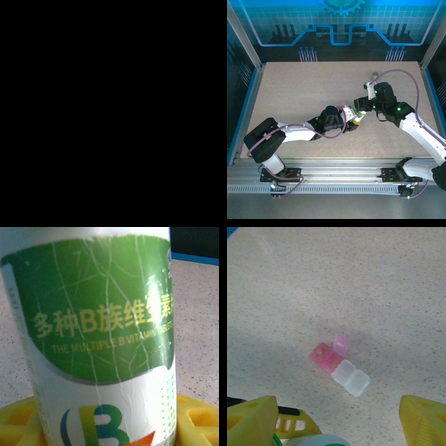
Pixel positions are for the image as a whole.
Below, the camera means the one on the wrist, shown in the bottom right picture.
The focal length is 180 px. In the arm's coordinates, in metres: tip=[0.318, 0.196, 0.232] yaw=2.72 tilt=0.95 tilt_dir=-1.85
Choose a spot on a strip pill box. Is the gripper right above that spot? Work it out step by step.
Strip pill box: at (339, 366)
Where the gripper would land: (364, 422)
Error right in the image: about -0.035 m
Error up in the image: about 0.087 m
Image right, in the arm's axes = (cos(yaw), sin(yaw)) = (cos(2.72), sin(2.72)) = (-0.912, 0.409)
Image up, in the arm's axes = (-sin(yaw), cos(yaw)) = (-0.409, -0.912)
Move = error right * image right + error up * image up = -0.035 * (-0.912, 0.409) + 0.087 * (-0.409, -0.912) = (-0.004, -0.094) m
Target = tip + move = (0.318, 0.196) + (-0.004, -0.094) = (0.314, 0.102) m
Distance to move = sqrt((-0.004)^2 + (-0.094)^2) = 0.094 m
Lined up (within 0.02 m)? 0.094 >= 0.02, so no
